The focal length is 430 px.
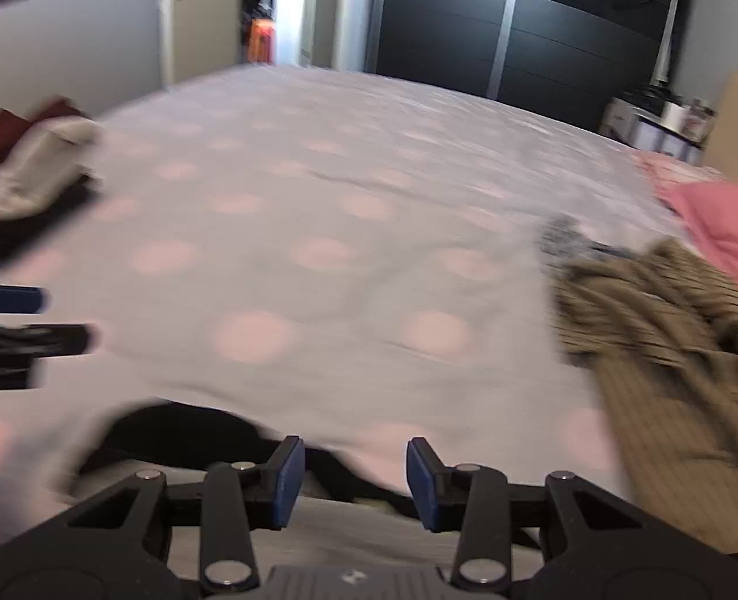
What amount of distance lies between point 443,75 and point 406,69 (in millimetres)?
223

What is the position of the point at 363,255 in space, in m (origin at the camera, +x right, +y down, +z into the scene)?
(-0.006, -0.049, 0.483)

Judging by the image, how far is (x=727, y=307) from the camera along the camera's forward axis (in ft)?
1.04

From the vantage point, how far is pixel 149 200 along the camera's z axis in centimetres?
54.4

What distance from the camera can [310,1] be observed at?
307.5 cm

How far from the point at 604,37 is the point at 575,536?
260.3cm

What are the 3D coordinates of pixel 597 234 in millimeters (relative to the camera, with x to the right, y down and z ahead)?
(314, -96, 539)

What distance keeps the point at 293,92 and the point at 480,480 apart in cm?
115.7

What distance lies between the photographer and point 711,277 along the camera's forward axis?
1.166ft

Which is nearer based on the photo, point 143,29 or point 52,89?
point 52,89

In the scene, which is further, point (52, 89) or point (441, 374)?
point (52, 89)

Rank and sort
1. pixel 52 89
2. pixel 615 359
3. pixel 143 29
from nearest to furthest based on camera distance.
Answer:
pixel 615 359 → pixel 52 89 → pixel 143 29

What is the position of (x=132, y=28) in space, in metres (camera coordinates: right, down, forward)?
(-1.124, -1.365, 1.591)

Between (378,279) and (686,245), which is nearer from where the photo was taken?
(378,279)

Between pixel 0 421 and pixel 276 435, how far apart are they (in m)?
0.25

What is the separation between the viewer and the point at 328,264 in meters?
0.46

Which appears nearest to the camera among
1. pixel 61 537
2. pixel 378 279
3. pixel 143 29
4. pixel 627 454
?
pixel 61 537

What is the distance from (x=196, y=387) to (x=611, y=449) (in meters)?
0.35

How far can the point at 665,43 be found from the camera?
5.421 ft

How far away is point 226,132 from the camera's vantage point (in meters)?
0.77

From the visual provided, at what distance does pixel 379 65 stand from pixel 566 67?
1091 millimetres

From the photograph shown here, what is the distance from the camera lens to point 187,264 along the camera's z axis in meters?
0.44

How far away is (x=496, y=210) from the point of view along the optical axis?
2.049 ft
